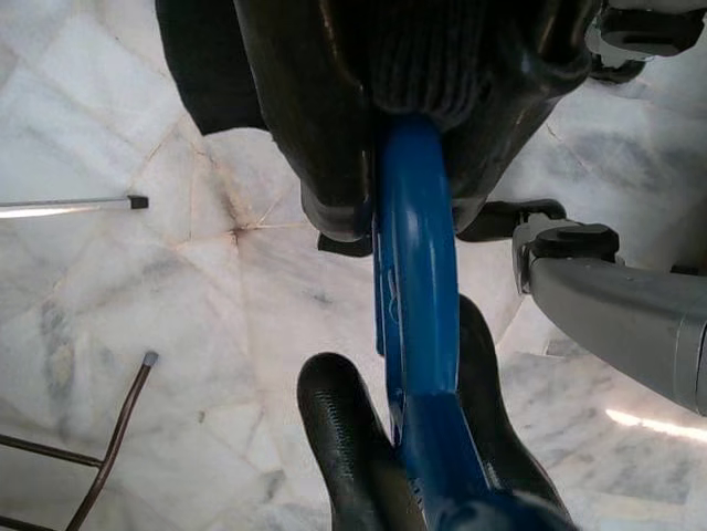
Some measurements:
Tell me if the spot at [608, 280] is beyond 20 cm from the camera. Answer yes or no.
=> Yes.
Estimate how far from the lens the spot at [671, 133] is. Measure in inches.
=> Roughly 28.5 in.
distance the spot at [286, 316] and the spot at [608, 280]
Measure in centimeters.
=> Roughly 65.7 cm.
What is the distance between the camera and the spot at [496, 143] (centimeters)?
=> Roughly 6.7 cm.
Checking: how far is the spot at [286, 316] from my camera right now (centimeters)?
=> Roughly 90.1 cm.
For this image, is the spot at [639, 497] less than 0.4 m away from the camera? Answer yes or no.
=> No.
